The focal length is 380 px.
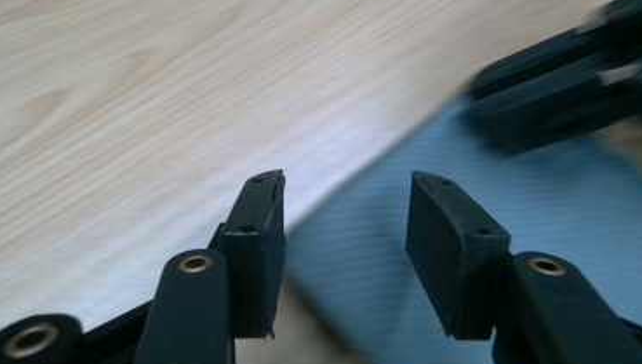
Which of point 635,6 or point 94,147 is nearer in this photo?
point 635,6

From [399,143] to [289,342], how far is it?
0.259ft

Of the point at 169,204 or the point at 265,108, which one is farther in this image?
the point at 265,108

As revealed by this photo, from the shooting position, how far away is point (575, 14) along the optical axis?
0.188m

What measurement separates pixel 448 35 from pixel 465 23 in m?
0.013

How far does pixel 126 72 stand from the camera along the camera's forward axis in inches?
5.85

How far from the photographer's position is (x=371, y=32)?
0.559ft

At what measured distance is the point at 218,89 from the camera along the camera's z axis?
14.8 cm

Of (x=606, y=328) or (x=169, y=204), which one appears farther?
(x=169, y=204)

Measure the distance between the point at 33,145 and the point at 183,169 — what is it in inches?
2.16

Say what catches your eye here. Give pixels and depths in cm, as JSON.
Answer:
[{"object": "cloth", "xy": [550, 208], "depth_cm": 13.3}]

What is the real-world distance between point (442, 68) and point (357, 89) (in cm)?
4.0

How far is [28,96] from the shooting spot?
13.9 cm

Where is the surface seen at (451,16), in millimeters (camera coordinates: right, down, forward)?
(62, -79, 181)

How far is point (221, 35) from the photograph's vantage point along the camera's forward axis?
0.534 feet

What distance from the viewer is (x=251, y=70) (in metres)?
0.154

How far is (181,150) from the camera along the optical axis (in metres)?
0.134

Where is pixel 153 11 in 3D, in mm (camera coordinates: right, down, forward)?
(-76, -77, 167)
